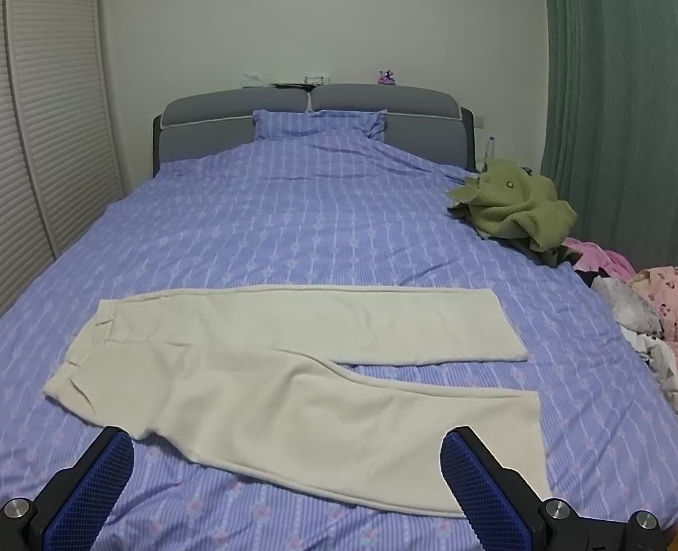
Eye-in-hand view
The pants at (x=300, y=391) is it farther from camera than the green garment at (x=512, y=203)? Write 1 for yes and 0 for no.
0
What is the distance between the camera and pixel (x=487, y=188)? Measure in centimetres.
It's roughly 116 cm from the lens.
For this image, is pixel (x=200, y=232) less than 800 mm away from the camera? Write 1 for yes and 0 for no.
0
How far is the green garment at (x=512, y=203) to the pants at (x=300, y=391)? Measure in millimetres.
roughly 940 mm
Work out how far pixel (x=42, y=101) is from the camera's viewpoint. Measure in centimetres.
Around 134 cm.
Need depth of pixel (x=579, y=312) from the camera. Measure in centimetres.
I'd estimate 80 cm.
